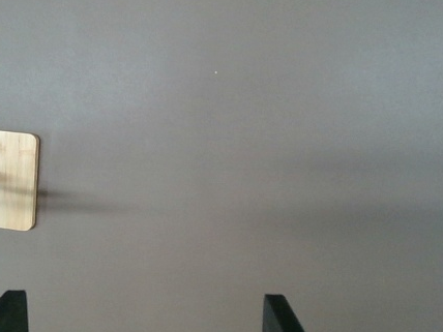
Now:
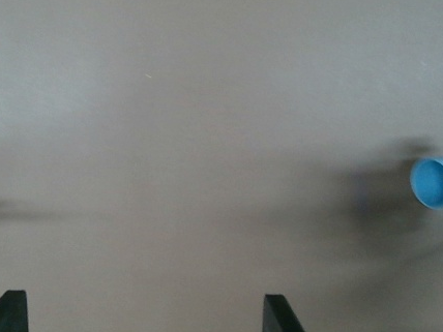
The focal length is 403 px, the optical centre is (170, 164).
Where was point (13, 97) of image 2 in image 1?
[81, 91]
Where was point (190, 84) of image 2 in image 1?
[257, 80]
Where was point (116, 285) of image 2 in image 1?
[174, 280]
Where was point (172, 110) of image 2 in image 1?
[237, 106]
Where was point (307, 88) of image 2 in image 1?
[382, 86]
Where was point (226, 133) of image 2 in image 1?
[292, 132]
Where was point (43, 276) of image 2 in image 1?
[104, 267]
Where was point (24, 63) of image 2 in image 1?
[92, 58]
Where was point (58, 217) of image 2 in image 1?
[120, 210]
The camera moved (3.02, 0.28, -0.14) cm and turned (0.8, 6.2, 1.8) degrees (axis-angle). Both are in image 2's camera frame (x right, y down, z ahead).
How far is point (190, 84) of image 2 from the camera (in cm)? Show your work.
Same point in image 1: (257, 80)
Lens distortion: small
Without the rotation = (257, 80) rotated by (-0.8, -6.2, -1.8) degrees = (210, 85)
Parallax in x = 210 - 190 = 20 px
Pixels from centre = 210 - 170 = 40 px
Depth = (focal length * move right - pixels from centre * move ahead) / parallax = (403 * 3.02 - 40 * (-0.14)) / 20 = (1217.06 - (-5.6)) / 20 = 1222.66 / 20 = 61.1 cm
